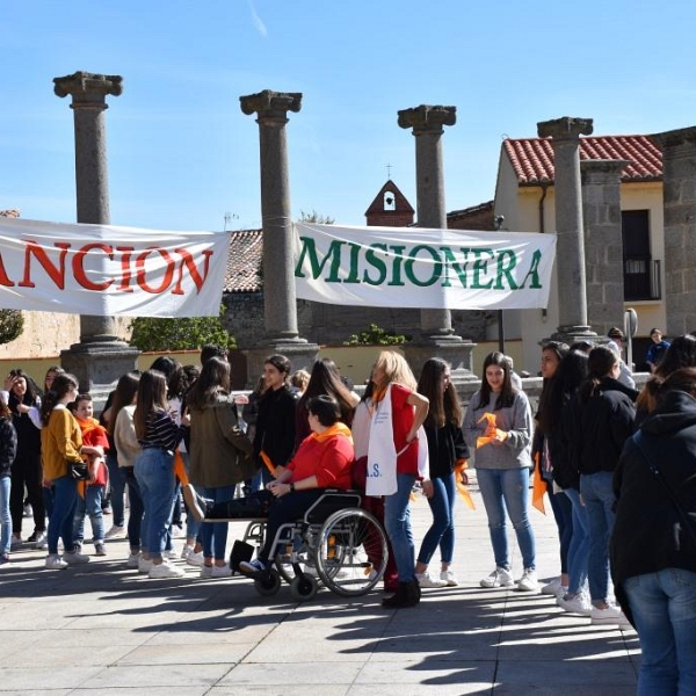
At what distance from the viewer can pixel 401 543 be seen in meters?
9.34

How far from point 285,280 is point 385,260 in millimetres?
1716

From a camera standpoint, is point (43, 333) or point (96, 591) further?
point (43, 333)

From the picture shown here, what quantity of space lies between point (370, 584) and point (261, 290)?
38.9 metres

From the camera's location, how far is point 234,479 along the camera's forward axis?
10.8 metres

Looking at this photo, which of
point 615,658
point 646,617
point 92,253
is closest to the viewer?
point 646,617

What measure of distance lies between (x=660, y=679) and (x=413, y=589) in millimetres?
4147

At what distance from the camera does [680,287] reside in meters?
21.9

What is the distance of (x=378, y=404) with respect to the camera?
938cm

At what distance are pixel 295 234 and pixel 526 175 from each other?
2450cm

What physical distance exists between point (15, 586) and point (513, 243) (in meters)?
9.61

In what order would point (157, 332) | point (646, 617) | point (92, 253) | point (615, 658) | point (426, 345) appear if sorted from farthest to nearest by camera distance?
point (157, 332), point (426, 345), point (92, 253), point (615, 658), point (646, 617)

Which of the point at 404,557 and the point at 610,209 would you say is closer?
the point at 404,557

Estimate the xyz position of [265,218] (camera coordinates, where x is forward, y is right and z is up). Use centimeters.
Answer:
(1839, -110, 172)

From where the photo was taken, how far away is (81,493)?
11.7 m

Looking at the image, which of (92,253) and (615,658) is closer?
(615,658)

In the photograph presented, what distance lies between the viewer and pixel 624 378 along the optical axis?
11.6m

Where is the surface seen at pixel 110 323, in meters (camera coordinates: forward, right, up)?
(17.23, -2.95, 0.31)

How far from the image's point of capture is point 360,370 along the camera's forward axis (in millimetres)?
34625

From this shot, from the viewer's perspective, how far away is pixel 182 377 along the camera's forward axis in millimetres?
11945

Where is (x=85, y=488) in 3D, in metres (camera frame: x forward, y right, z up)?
(12.30, -2.33, -1.25)

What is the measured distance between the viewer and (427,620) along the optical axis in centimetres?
888

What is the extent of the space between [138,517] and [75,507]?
54 cm
